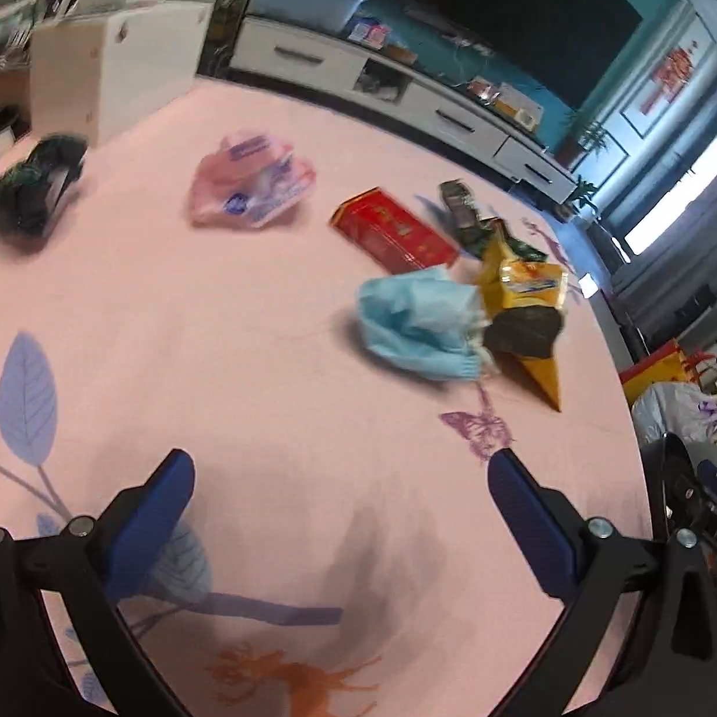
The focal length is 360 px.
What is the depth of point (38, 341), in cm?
13.5
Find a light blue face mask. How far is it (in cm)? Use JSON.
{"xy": [423, 322], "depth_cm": 18.8}
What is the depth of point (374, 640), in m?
0.13
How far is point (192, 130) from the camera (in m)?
0.27
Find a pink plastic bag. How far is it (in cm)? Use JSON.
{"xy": [254, 177], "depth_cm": 20.3}
